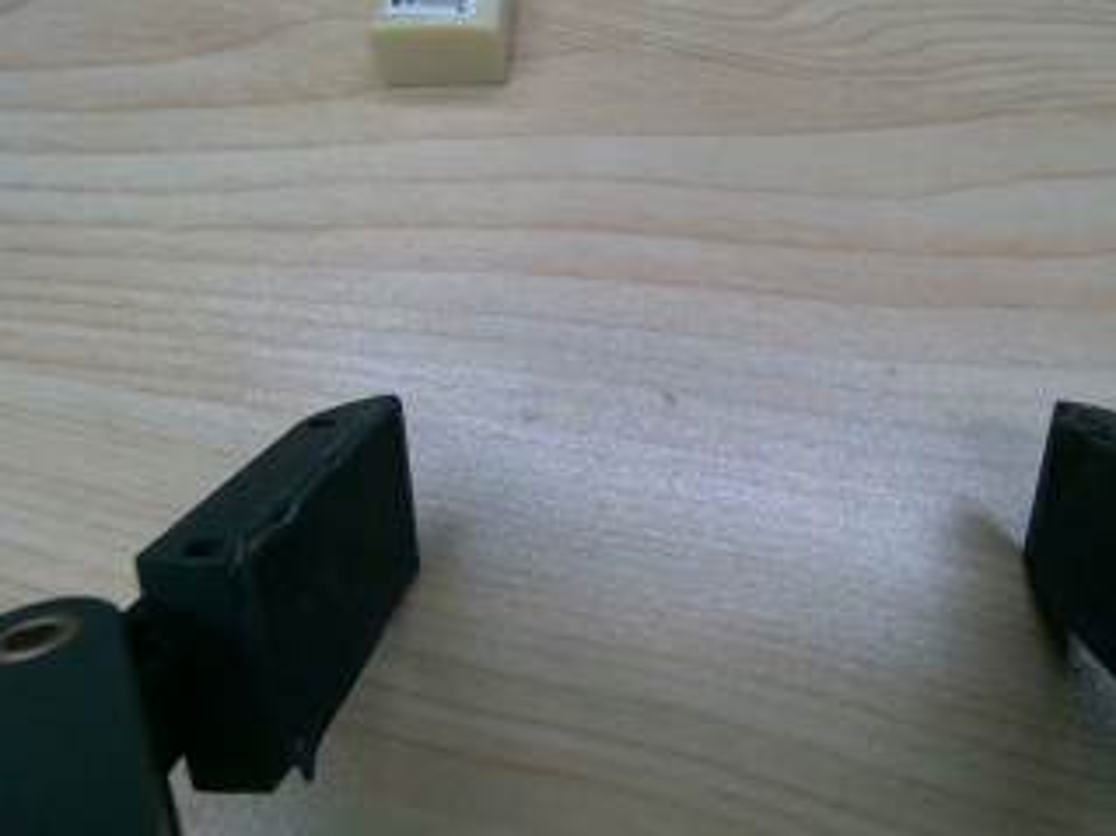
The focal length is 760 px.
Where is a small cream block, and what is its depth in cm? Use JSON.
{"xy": [439, 36], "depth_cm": 13.2}
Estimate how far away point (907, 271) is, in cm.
12.2
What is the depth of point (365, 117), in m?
0.137
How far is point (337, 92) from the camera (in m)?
0.140
